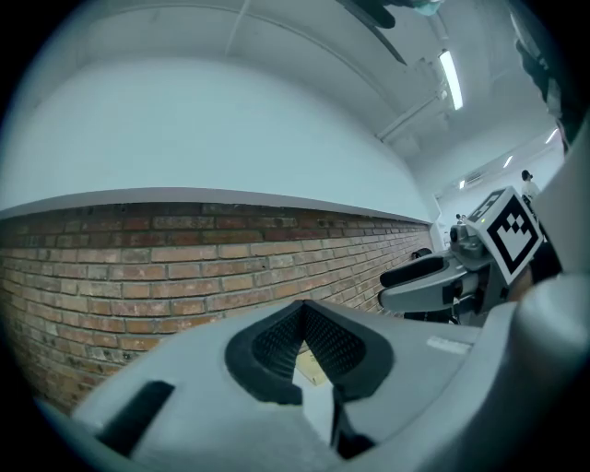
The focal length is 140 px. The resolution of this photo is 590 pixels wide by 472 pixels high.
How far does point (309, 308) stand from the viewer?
3.80 inches

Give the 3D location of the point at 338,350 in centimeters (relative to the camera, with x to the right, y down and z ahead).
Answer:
(2.5, 7.1, 6.8)

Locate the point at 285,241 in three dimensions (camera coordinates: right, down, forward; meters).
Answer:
(-0.054, 0.030, 0.607)

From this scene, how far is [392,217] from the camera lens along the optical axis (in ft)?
3.648

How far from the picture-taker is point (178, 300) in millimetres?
346

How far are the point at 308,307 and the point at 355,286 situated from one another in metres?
0.758

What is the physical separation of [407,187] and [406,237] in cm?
81.3

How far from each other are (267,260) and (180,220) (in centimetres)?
36.5

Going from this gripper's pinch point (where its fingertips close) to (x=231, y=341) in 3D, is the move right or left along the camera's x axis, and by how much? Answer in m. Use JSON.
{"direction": "left", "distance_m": 0.042}

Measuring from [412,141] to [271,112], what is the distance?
311.1cm

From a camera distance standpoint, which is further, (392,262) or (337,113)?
(337,113)

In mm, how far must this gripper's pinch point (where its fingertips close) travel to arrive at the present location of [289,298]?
477

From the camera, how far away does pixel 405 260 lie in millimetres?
1198

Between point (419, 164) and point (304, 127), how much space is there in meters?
3.344

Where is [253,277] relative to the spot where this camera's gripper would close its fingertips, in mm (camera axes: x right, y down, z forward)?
(-171, 110, 386)

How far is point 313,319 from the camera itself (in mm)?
92

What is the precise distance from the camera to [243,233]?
52.5 centimetres

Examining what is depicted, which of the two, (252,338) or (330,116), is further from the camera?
(330,116)

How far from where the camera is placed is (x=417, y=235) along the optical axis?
1.664 m

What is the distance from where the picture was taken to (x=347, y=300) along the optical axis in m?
0.678

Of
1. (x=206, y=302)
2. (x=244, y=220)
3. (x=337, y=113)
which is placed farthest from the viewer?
(x=337, y=113)

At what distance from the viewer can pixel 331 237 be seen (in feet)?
2.464

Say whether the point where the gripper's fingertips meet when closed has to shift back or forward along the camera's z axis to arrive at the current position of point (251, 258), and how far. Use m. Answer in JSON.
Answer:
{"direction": "forward", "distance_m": 0.402}

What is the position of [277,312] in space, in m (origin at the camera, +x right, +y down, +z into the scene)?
(-0.015, 0.055, 0.090)

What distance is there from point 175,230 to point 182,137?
1.105 ft

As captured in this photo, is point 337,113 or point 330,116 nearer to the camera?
point 330,116

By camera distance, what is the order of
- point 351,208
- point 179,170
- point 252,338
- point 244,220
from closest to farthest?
point 252,338, point 179,170, point 244,220, point 351,208
